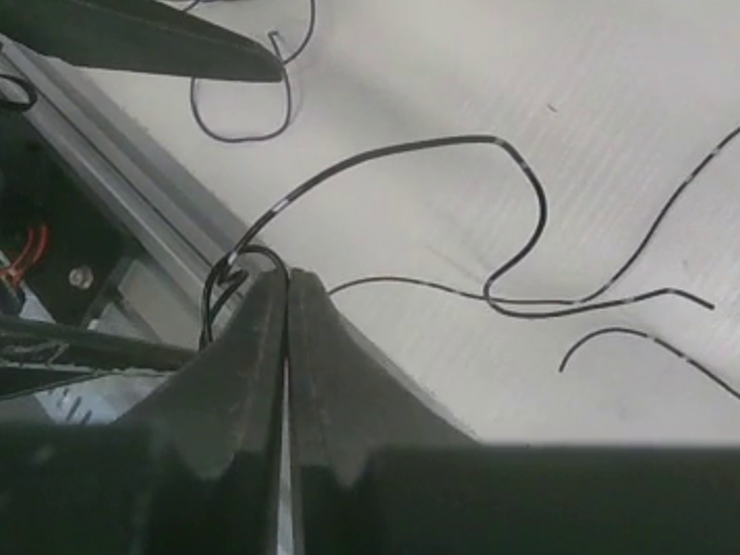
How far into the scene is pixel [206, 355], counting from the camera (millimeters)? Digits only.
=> 100
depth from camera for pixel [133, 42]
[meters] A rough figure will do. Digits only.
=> 0.18
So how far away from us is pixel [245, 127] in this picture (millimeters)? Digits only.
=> 412
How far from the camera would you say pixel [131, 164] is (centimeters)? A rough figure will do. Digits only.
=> 45
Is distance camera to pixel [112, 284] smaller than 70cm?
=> Yes
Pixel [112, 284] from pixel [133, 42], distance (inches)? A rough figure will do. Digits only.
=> 11
